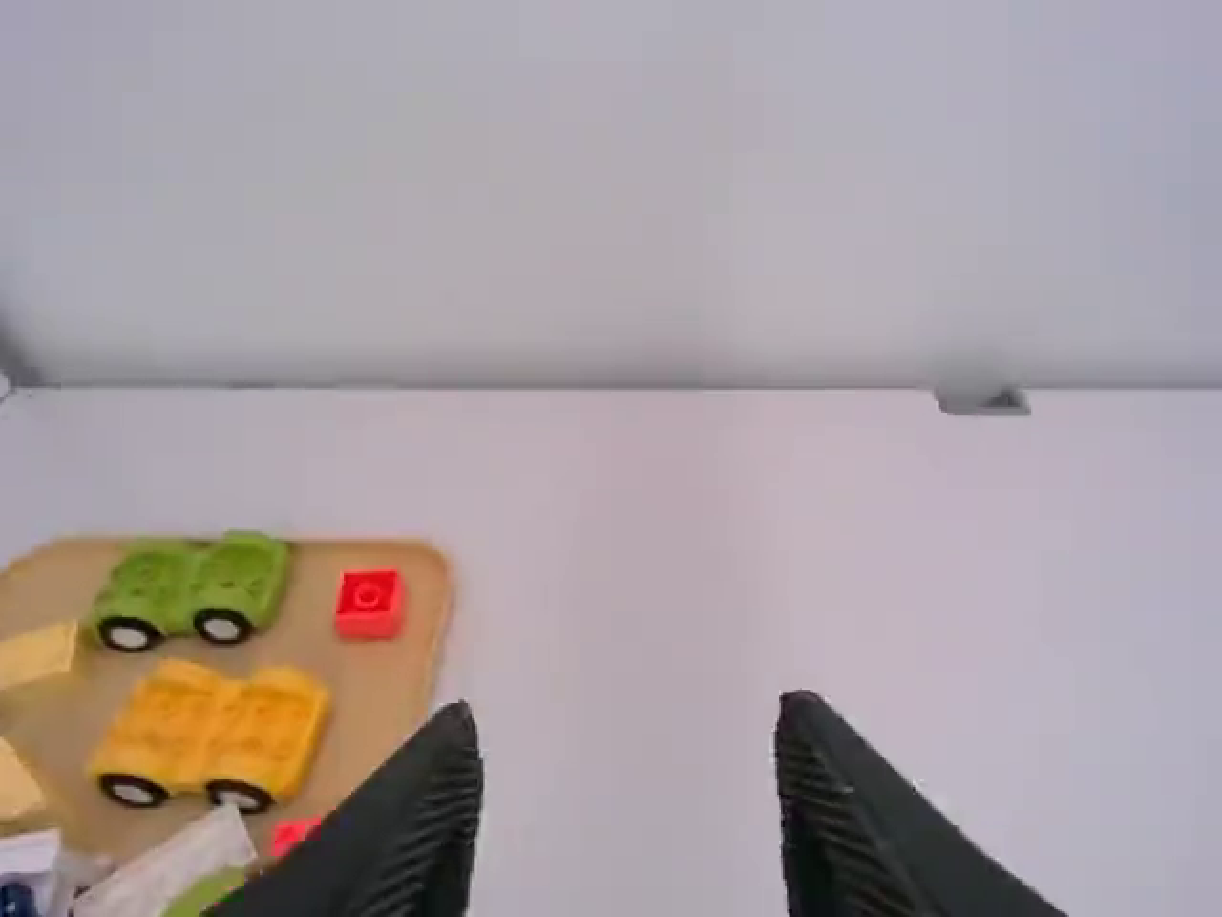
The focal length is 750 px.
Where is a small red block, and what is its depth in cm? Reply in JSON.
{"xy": [371, 593], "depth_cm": 40.3}
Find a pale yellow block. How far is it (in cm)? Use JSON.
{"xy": [41, 654], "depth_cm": 37.5}
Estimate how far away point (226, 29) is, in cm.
44.1
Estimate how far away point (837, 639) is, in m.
0.402
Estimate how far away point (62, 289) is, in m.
0.556
